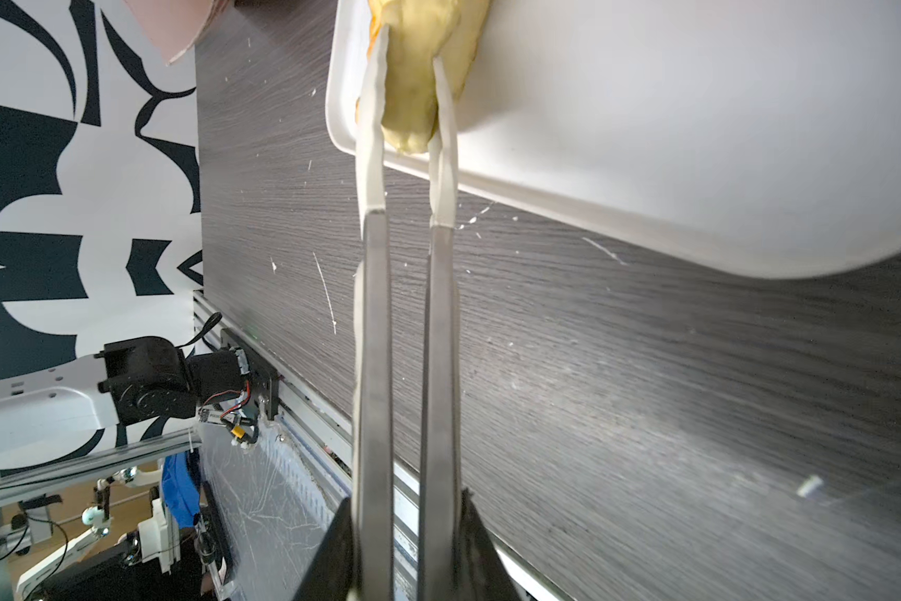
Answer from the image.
How far must the end effector travel sideways and vertically to aim directly at the white plastic tray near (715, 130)? A rough figure will do. Write numbers in words.
Right: one hundred eight millimetres, up: eighty-six millimetres.
How deep is the white plastic tray relative to the fingertips, in the gripper's pointing direction? A rough figure will do. Write numbers in words.
Seventy millimetres.
